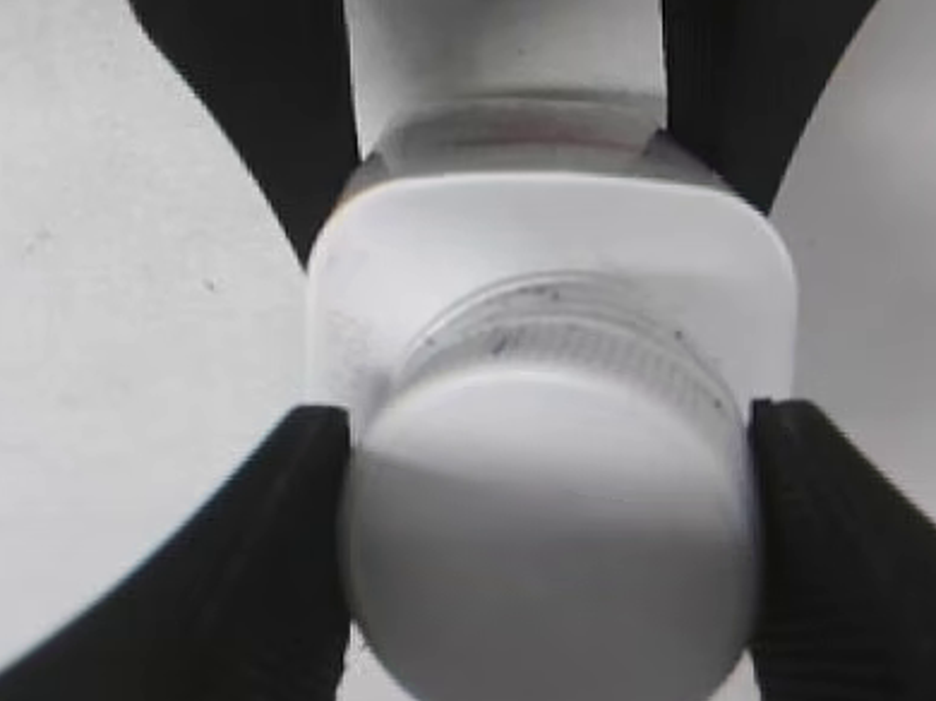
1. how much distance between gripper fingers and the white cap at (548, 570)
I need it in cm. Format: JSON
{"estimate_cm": 2.7}
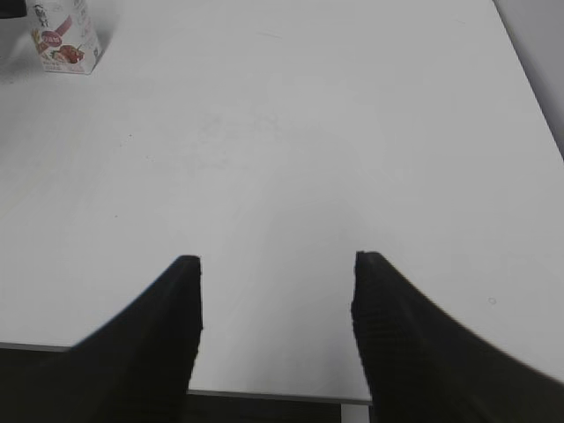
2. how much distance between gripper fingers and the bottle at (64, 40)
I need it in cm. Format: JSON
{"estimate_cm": 43.7}
